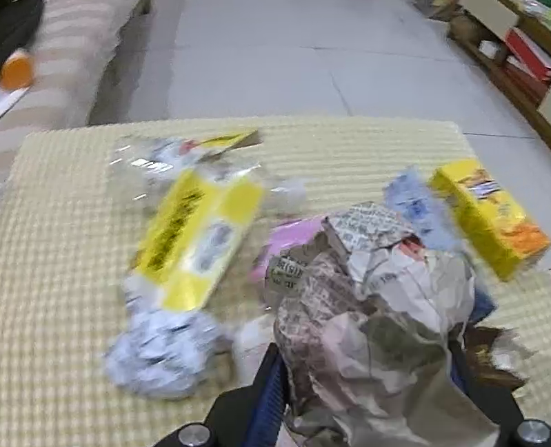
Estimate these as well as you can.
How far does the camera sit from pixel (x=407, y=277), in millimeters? 96
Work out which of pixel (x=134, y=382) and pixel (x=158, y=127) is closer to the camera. pixel (x=134, y=382)
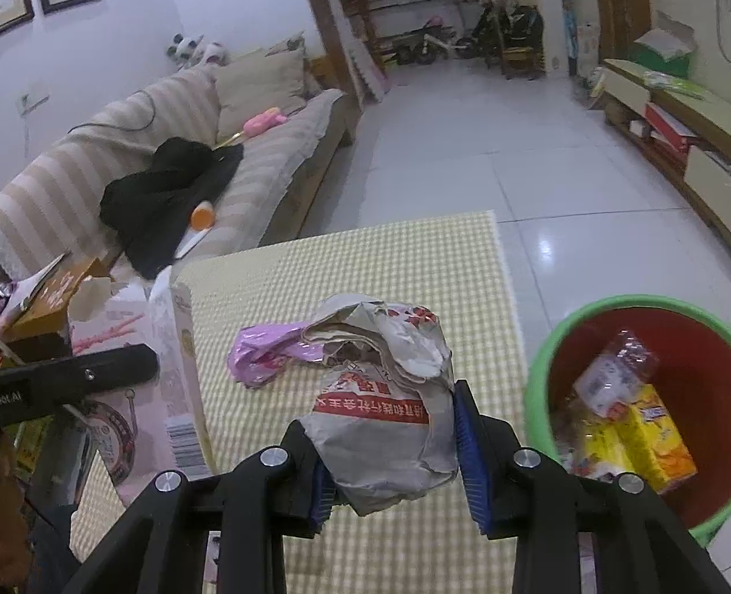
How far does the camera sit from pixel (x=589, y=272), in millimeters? 893
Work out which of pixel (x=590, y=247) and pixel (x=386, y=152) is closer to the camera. pixel (x=590, y=247)
